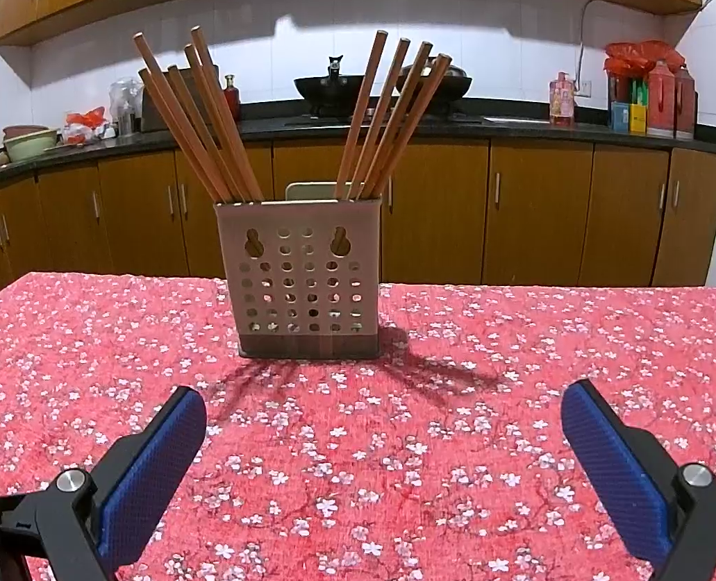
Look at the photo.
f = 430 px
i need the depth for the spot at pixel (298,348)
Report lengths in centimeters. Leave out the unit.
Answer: 38
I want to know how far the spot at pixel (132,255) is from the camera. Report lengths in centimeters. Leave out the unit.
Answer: 160
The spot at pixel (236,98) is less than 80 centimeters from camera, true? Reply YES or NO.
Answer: NO
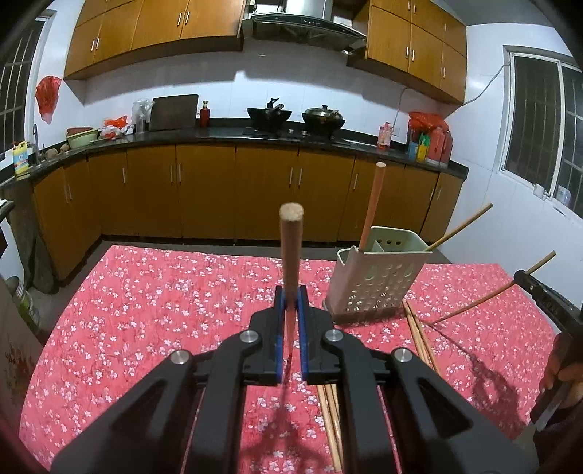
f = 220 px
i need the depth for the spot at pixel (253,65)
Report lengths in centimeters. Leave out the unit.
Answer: 140
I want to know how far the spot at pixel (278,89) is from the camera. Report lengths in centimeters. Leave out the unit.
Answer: 154
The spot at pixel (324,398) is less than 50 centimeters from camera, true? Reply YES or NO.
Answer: YES
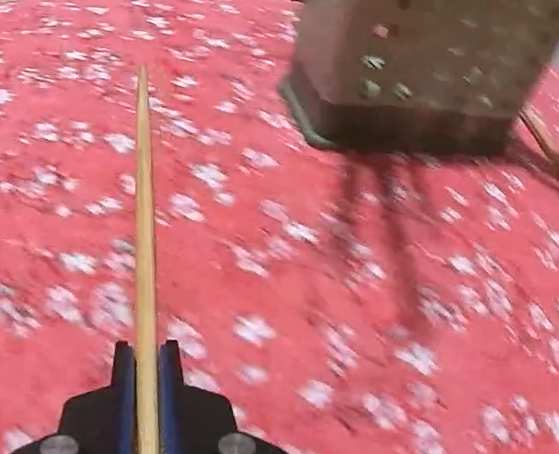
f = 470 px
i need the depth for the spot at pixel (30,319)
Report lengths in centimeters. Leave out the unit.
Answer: 12
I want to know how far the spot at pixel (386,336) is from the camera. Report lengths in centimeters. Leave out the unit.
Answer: 15
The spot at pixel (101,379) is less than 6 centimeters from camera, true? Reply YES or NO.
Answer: NO
